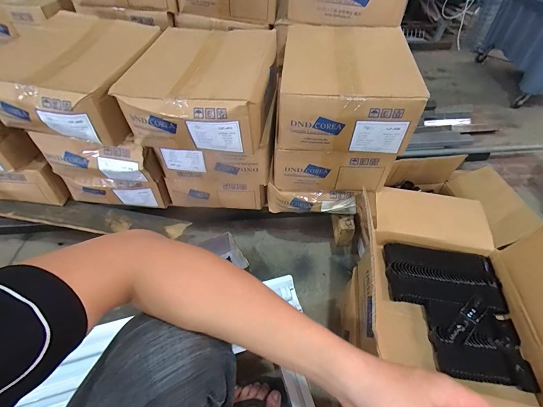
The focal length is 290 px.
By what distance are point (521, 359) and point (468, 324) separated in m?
0.111

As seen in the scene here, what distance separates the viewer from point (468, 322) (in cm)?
54.6

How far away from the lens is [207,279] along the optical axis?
0.831 feet

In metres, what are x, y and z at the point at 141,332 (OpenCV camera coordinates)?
(-0.120, 0.119, 0.266)

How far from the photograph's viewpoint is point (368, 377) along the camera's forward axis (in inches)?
9.10

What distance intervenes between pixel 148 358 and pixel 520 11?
8.154 feet

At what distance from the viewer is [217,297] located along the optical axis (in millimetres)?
250

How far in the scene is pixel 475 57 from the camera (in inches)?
84.06

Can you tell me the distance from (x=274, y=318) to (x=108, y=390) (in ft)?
0.531

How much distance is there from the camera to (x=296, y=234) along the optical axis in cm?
99.1

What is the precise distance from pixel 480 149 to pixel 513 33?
3.625 feet

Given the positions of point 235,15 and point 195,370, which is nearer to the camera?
point 195,370

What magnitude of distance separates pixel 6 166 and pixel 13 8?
0.561 metres

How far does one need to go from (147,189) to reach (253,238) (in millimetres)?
366

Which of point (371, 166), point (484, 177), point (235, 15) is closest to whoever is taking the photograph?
point (371, 166)

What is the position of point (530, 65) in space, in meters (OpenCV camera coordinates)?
(1.428, -0.763, 1.593)

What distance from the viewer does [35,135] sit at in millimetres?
680

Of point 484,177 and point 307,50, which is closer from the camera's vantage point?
point 307,50

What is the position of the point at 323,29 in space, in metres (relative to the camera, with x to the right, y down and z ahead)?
(0.134, -0.448, 0.744)

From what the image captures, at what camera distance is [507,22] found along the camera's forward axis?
182.1 centimetres

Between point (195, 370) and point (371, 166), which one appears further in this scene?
point (371, 166)

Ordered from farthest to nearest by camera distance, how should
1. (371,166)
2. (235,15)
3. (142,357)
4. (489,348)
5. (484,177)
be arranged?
(484,177) > (235,15) > (371,166) > (489,348) > (142,357)

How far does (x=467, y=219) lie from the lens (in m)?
0.703
